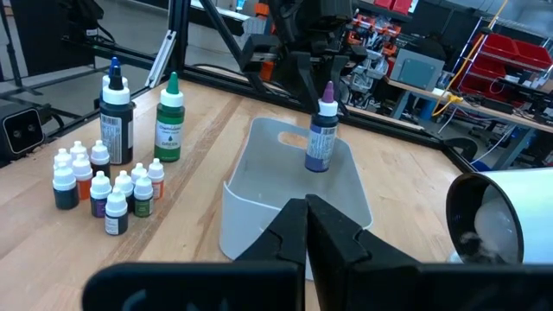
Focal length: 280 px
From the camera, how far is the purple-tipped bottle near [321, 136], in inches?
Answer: 14.0
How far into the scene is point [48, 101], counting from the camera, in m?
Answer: 2.077
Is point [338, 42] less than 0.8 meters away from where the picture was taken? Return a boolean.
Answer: true
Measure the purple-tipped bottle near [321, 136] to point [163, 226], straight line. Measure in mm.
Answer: 210
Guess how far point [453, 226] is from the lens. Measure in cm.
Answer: 32.4
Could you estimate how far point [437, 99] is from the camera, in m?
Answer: 2.121
